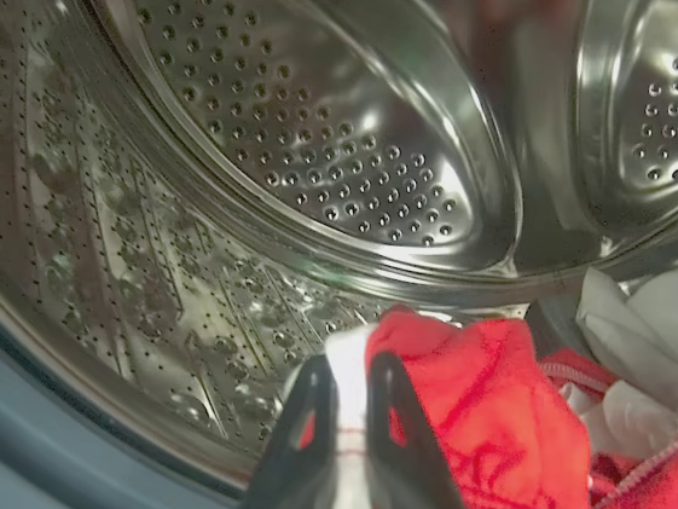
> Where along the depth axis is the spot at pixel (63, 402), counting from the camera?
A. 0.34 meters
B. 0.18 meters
B
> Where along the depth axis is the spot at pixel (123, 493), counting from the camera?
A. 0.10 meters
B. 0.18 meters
B
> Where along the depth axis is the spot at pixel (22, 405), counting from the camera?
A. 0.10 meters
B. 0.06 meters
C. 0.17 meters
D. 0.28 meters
C
